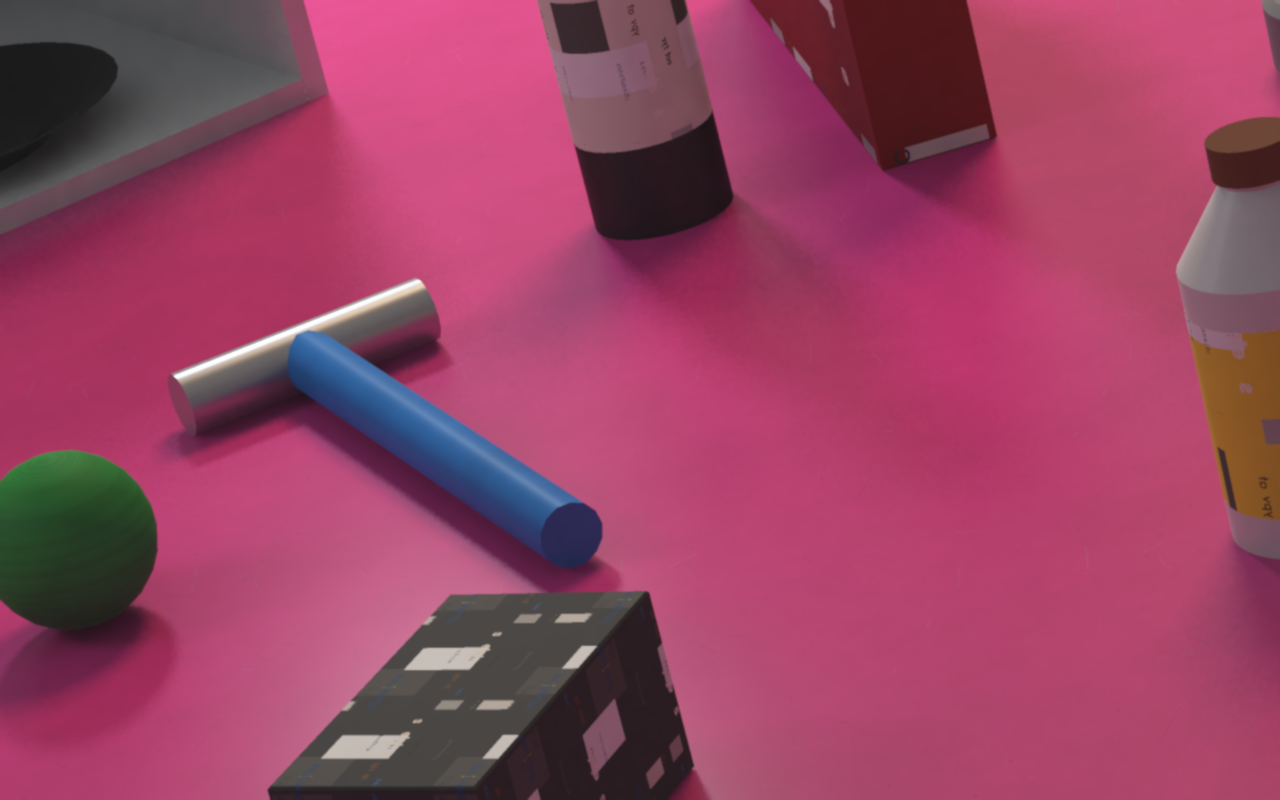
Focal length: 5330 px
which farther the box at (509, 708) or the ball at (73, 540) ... the ball
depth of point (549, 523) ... 1.92 m
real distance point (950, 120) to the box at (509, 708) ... 0.62 m
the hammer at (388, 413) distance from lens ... 2.05 m
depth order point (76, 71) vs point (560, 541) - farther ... point (76, 71)
